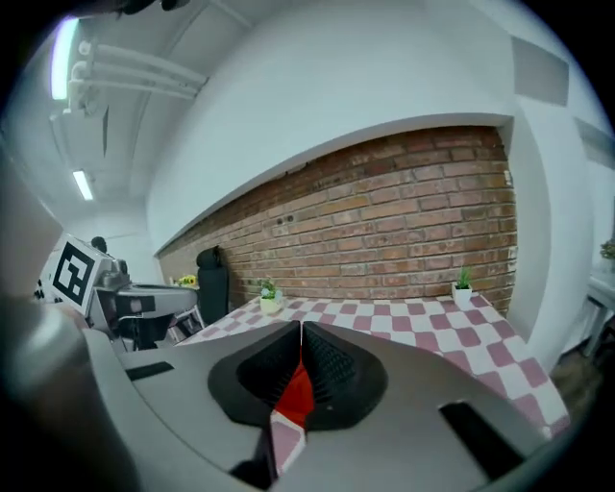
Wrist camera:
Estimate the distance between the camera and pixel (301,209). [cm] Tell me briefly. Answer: Close to 70.9 centimeters.
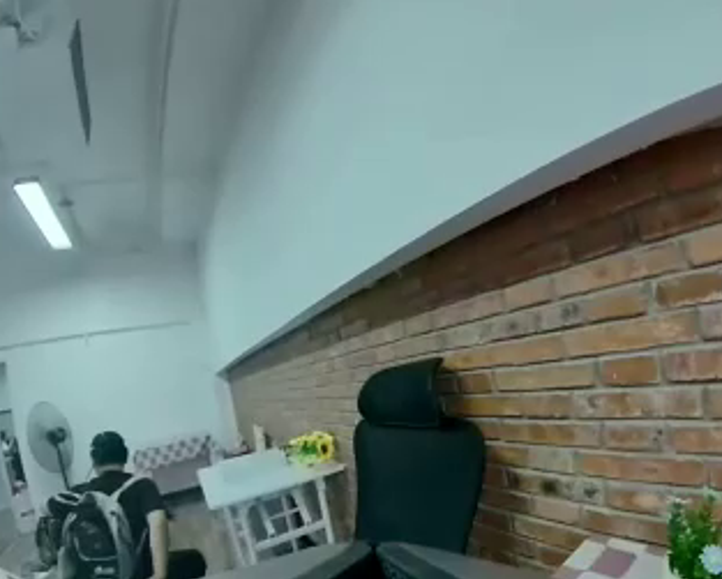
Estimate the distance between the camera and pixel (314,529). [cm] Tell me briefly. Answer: Close to 124.9 centimeters.
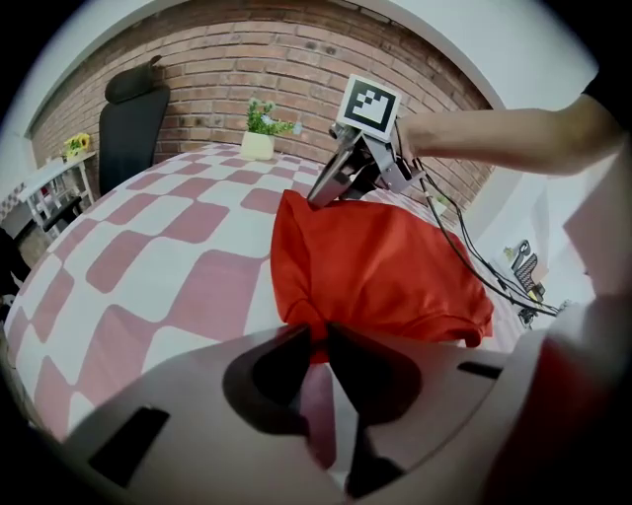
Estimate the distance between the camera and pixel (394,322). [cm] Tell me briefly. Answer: Close to 12.8 centimeters.
